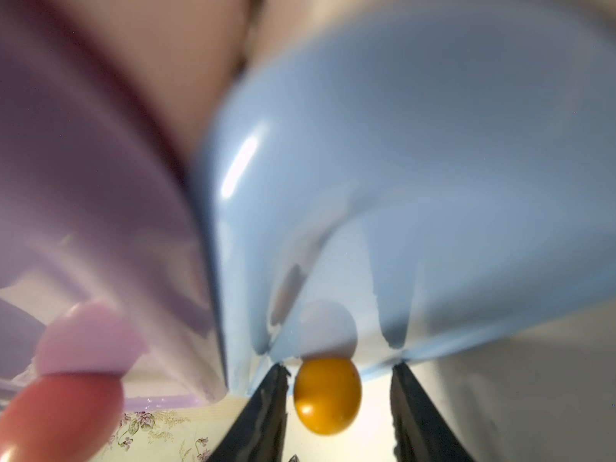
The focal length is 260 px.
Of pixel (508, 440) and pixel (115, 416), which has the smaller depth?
pixel (508, 440)
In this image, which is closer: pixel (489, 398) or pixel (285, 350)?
pixel (489, 398)
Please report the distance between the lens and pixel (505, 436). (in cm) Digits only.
6.7
